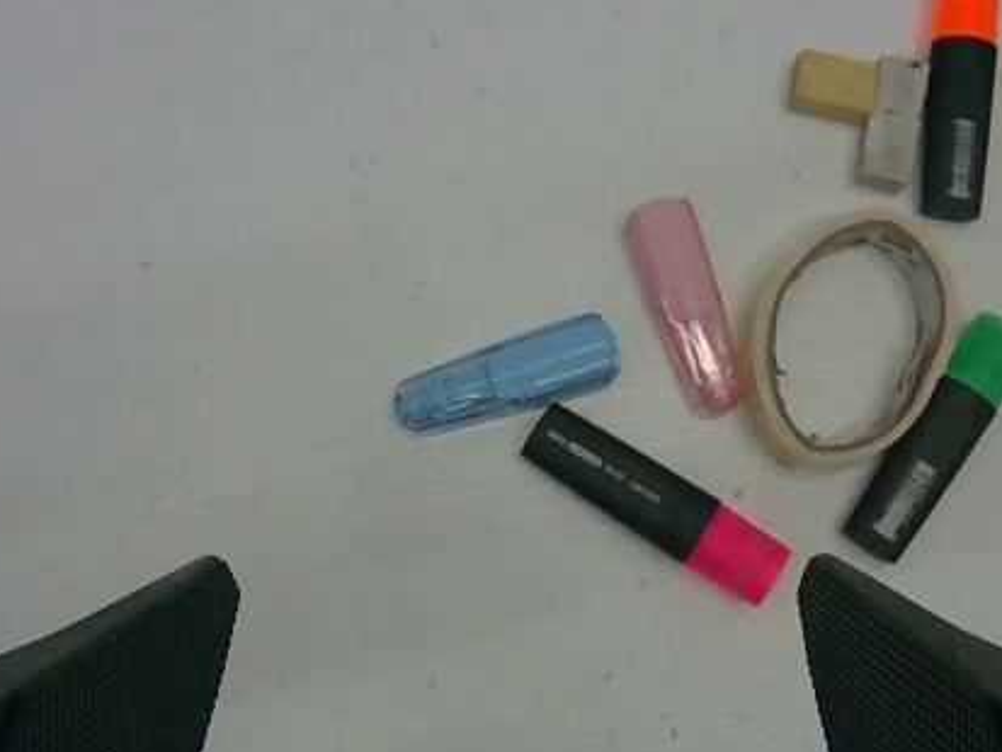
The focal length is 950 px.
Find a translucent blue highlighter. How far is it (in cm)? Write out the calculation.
Position in the image: (561, 360)
Edge pixels: (396, 412), (616, 343)
Size in the image = sqrt((616 - 396)^2 + (412 - 343)^2) = 231 px
Physical size: about 8.5 cm
Depth = focal length * physical size / size in the image = 950 * 8.5 / 231 = 35.0 cm
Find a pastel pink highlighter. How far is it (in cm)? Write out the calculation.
Position in the image: (670, 251)
Edge pixels: (653, 203), (723, 412)
Size in the image = sqrt((723 - 653)^2 + (412 - 203)^2) = 220 px
Physical size: about 8.5 cm
Depth = focal length * physical size / size in the image = 950 * 8.5 / 220 = 36.7 cm
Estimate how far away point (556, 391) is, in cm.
35.3
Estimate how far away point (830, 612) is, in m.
0.134
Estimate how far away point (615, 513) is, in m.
0.347
